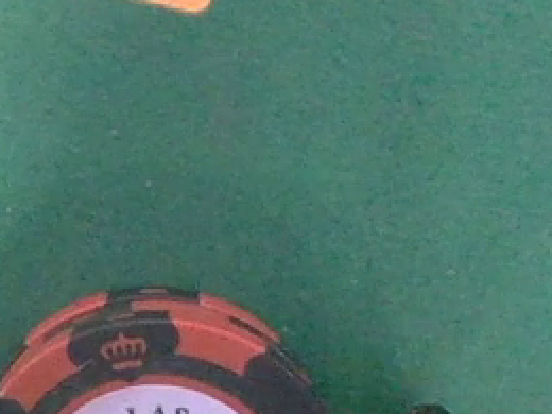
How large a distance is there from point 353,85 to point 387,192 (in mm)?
12

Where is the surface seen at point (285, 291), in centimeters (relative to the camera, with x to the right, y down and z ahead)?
(0.1, 0.9, 9.5)

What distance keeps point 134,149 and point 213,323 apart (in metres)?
0.020

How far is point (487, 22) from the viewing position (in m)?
0.090

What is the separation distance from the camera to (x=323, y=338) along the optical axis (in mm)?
97

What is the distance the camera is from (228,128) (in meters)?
0.089

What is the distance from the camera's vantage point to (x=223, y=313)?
0.090 m

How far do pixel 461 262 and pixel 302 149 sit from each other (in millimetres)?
22

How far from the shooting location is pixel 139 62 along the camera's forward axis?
0.086 m

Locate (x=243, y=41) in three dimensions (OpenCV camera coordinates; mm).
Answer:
(-4, -17, 87)

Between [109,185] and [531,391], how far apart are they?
5.4cm

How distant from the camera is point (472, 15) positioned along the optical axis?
0.294 feet

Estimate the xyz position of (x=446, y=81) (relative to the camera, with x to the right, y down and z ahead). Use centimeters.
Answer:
(1.8, -1.3, 9.1)

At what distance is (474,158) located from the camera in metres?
0.094

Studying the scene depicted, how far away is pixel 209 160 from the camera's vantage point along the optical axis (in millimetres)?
90

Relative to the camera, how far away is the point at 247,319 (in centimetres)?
9.2
